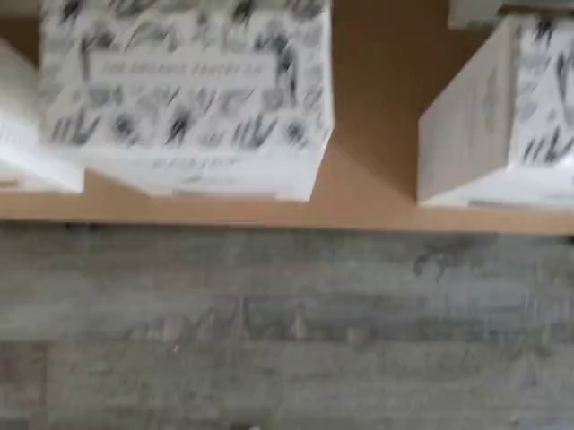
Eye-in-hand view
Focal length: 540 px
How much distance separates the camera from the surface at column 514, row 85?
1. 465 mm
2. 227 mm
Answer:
2
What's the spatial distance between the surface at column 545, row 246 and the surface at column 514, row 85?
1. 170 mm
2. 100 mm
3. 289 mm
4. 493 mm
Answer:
3
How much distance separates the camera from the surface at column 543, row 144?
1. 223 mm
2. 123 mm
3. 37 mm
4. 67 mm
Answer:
1
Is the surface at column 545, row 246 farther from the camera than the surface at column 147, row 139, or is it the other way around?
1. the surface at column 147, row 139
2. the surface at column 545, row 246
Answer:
2
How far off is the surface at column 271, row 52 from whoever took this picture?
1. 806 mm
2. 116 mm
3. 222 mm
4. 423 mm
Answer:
3
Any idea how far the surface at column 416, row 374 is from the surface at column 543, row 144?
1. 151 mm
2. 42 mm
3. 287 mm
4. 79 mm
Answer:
3
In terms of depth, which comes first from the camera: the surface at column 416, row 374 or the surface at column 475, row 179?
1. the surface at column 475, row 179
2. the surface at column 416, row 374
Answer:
1
